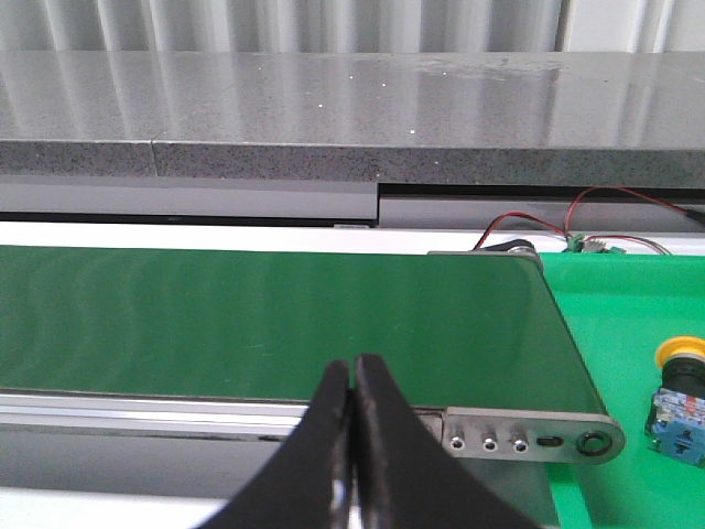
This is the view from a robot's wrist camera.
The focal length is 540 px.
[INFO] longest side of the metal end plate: 83 mm.
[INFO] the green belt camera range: 319 mm.
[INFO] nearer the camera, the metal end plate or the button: The metal end plate.
